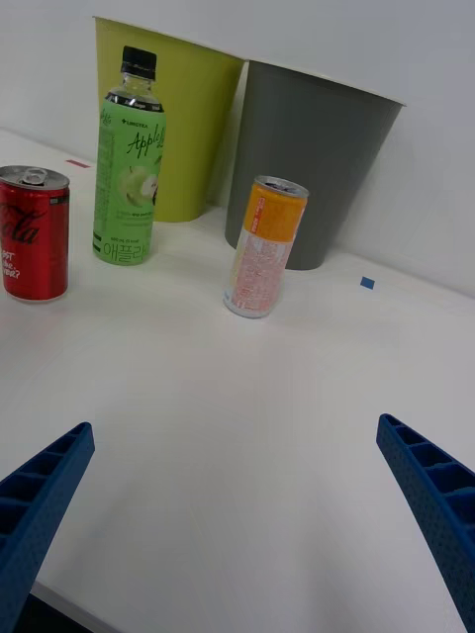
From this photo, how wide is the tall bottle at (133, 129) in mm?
roughly 61 mm
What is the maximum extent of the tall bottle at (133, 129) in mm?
roughly 205 mm
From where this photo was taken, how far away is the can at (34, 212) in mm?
roughly 292 mm
